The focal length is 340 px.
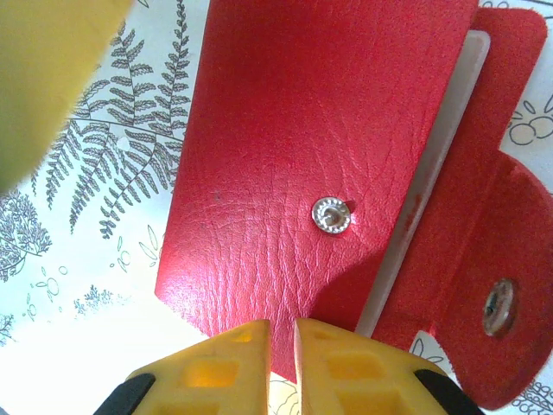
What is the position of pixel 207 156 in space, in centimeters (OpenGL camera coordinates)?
(-2.1, 1.5, -10.1)

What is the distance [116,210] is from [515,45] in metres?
0.14

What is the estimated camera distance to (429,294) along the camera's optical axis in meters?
0.09

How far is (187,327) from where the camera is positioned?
0.13 meters

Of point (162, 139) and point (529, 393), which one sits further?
point (162, 139)

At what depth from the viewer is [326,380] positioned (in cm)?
6.1

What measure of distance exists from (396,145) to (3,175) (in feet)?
0.24

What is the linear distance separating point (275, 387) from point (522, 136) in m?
0.11

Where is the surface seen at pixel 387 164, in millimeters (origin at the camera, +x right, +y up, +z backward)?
(26, 10, -81)

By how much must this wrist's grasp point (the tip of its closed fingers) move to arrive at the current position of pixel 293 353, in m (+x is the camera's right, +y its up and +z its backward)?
(0.003, -0.007, -0.004)

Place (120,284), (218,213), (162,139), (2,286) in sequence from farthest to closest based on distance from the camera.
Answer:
(2,286) > (120,284) > (162,139) > (218,213)

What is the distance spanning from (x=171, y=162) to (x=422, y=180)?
0.09 meters

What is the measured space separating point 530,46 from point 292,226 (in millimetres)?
67

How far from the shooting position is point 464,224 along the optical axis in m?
0.08

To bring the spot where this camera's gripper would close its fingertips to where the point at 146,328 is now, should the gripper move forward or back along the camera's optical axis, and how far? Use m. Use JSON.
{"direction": "forward", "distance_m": 0.048}

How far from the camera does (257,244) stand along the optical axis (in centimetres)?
9.7

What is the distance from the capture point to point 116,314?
5.85 inches

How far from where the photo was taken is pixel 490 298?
0.07 meters

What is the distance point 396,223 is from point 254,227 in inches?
1.52

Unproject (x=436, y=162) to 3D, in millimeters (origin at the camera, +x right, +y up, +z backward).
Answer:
(38, 11, -80)

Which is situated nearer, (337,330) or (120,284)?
(337,330)

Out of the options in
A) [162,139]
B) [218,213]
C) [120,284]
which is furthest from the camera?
[120,284]

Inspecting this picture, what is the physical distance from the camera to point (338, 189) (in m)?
0.09

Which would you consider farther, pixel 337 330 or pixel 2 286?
pixel 2 286

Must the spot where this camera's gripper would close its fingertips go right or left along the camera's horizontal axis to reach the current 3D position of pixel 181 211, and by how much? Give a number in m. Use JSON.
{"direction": "left", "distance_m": 0.032}

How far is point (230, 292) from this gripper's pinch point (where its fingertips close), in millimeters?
21

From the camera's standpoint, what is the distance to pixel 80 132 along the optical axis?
143 millimetres
